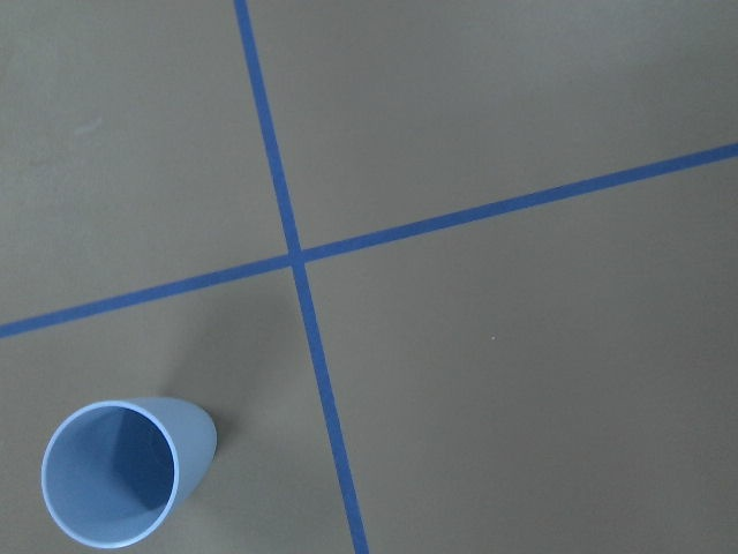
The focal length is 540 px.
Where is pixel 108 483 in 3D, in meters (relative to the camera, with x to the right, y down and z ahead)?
(-0.167, 0.130, 0.343)

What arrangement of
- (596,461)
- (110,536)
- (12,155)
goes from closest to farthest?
1. (110,536)
2. (596,461)
3. (12,155)

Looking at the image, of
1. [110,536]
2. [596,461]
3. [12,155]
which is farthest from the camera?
[12,155]

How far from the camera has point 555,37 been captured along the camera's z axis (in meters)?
0.41

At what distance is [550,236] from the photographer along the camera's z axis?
0.40 meters

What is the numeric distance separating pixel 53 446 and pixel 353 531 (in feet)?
0.68

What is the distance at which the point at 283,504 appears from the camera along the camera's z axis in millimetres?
389

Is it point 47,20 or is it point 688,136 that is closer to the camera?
point 688,136

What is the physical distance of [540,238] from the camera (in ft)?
1.31

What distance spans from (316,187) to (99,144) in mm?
174

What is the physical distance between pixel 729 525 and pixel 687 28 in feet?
1.21

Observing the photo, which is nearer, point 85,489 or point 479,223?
point 85,489

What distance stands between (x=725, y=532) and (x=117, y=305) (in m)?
0.47

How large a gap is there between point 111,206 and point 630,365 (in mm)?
407

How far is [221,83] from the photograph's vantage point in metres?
0.42

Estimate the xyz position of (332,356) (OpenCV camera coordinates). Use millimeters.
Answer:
(-27, 56, 398)

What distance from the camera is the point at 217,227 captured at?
409 mm

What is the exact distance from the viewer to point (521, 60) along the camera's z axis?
0.41 m

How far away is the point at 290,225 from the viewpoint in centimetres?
40.7

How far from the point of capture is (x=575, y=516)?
38.1cm

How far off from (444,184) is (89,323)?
0.29 metres

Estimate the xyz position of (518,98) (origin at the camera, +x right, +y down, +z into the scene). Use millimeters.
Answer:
(114, -139, 410)
